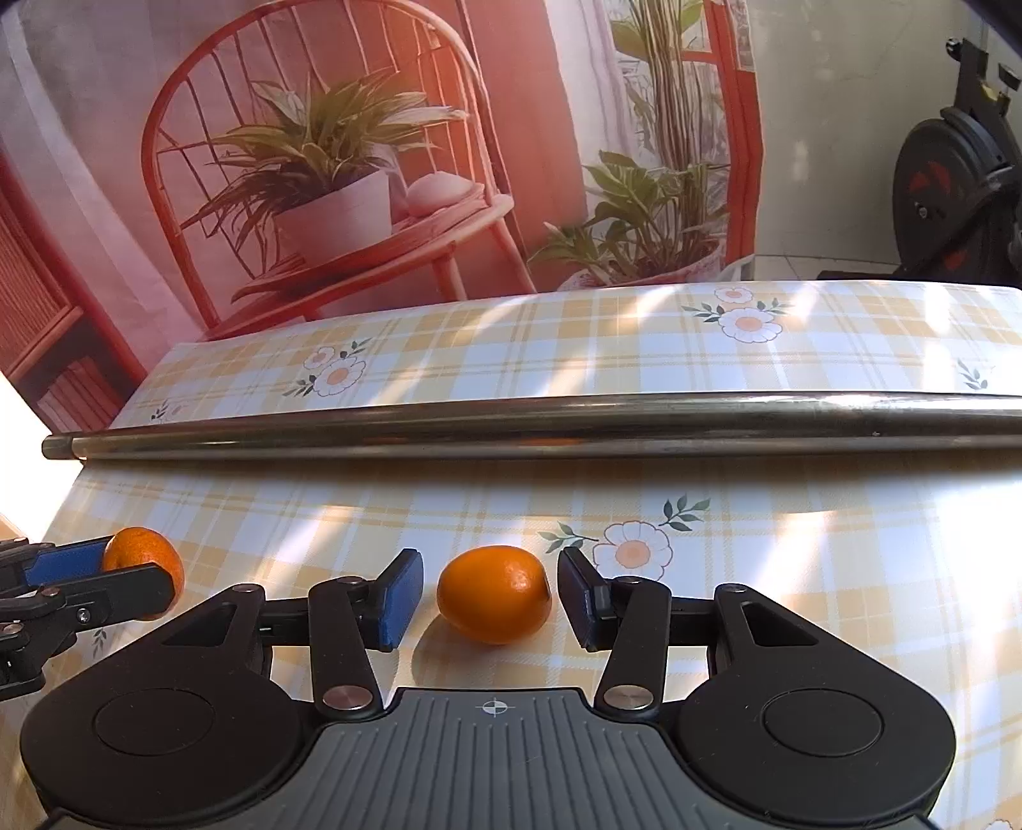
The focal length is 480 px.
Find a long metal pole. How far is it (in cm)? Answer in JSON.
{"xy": [701, 422], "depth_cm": 18.0}
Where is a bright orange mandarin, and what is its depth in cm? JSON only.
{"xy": [491, 592], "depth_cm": 15.2}
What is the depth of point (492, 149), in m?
0.513
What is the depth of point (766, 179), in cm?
91.6
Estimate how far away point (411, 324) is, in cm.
33.8
